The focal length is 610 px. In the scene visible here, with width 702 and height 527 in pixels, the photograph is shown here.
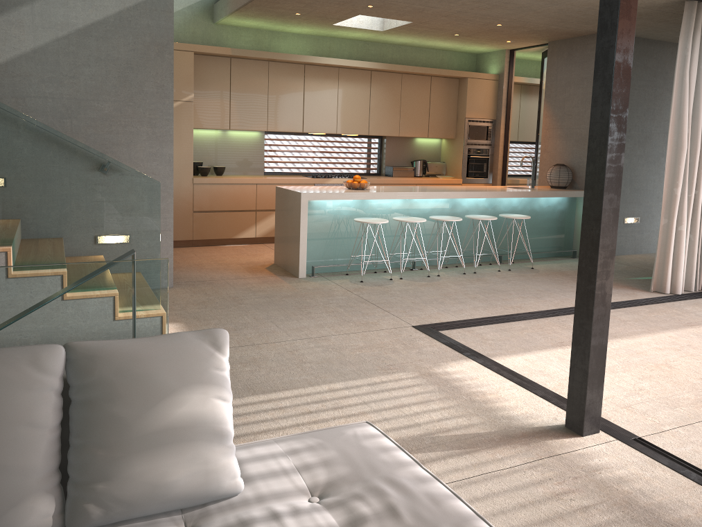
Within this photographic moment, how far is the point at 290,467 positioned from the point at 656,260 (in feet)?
18.1

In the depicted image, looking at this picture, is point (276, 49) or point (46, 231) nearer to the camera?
point (46, 231)

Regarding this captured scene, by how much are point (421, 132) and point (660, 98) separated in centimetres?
337

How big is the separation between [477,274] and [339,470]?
5115 mm

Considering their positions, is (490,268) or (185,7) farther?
(185,7)

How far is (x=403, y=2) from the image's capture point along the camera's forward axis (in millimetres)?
6395

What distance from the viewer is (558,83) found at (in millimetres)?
8416

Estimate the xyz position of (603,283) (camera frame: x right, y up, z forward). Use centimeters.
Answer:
(126, -10, 308)

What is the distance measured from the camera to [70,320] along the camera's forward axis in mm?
2292

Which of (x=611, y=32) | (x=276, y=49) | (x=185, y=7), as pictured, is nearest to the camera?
(x=611, y=32)

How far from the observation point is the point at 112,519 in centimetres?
173

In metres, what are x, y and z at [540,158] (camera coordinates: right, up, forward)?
(2.77, 1.53, 8.86)

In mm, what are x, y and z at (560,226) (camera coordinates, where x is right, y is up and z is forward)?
(2794, 498, 8162)

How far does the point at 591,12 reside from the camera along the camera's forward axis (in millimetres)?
6569

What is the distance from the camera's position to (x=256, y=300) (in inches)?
218

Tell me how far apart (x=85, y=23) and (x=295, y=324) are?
3138 millimetres

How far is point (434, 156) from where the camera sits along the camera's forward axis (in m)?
10.0

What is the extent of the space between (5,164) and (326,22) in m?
4.89

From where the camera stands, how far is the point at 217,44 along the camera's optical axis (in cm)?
815

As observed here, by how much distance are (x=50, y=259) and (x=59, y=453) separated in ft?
9.13

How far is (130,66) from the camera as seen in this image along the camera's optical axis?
17.5 ft

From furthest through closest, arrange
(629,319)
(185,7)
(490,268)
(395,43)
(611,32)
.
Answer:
(395,43), (185,7), (490,268), (629,319), (611,32)

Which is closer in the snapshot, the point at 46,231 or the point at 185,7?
the point at 46,231
